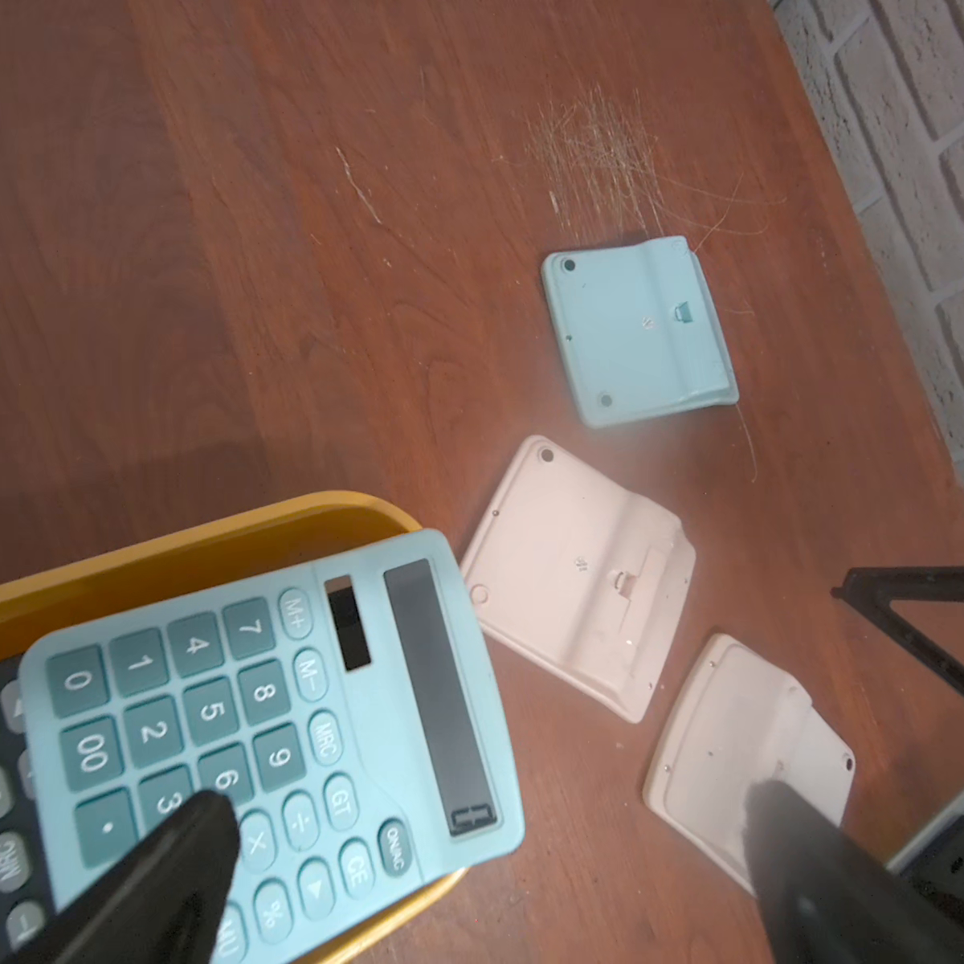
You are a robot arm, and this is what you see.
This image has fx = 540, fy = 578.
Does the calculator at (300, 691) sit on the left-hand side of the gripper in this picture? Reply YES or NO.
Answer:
YES
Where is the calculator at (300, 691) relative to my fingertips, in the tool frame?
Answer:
left: 6.9 cm, down: 5.6 cm, forward: 8.0 cm
